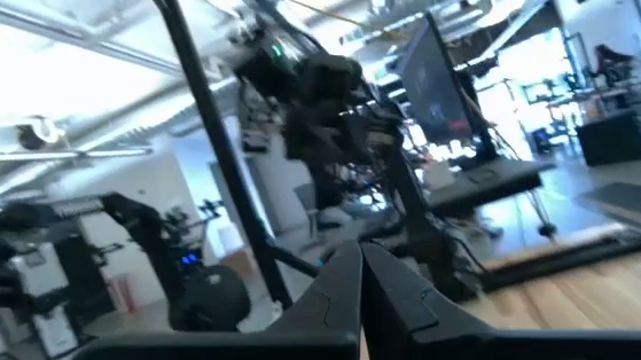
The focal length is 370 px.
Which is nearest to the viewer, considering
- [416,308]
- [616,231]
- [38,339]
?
[416,308]

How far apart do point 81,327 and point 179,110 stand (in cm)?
301.2

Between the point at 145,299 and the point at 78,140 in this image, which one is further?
the point at 145,299

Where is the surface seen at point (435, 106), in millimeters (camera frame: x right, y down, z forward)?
(398, -255, 1284)

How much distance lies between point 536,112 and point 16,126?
21.240 feet

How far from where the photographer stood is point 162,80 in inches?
178.85

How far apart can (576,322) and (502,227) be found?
3.624 m

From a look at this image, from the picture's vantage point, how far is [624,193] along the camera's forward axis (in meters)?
3.495

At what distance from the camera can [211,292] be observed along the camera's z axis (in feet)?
4.812

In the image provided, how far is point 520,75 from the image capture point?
518.0cm

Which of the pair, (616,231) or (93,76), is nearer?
(616,231)

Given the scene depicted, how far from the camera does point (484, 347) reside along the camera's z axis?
39 mm

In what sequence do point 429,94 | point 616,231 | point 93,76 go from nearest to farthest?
point 616,231 → point 429,94 → point 93,76

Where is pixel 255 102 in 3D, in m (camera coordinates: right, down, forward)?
(-0.072, -0.086, 0.416)

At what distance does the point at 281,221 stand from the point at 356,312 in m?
5.236

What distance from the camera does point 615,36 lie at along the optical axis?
465.5cm

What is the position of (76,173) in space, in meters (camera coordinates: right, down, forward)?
(-3.255, -0.082, 4.960)

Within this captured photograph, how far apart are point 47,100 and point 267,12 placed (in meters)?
2.797

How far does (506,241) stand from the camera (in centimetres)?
346.7

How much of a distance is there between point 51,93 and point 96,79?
0.444 metres

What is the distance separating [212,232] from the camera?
5286 mm

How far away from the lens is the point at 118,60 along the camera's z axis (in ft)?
11.645
